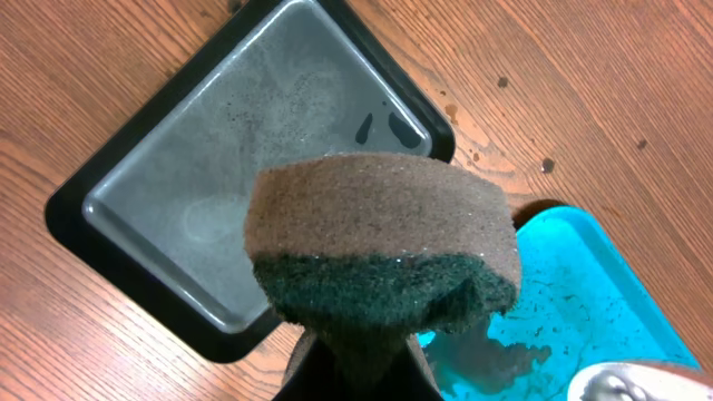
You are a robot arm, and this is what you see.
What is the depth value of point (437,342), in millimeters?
Approximately 355 millimeters.
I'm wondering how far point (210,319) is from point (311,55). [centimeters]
Approximately 24.2 centimeters.
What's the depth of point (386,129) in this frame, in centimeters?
Approximately 31.0 centimeters.
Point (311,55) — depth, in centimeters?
Approximately 29.0 centimeters.
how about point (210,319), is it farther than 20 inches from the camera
Nope.
